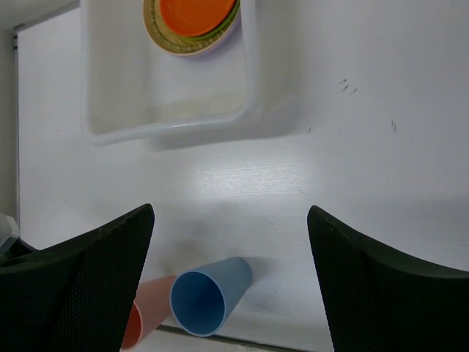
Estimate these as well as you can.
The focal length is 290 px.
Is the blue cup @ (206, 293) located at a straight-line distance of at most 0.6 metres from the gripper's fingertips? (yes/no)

yes

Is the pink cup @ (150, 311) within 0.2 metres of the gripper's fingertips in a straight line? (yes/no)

no

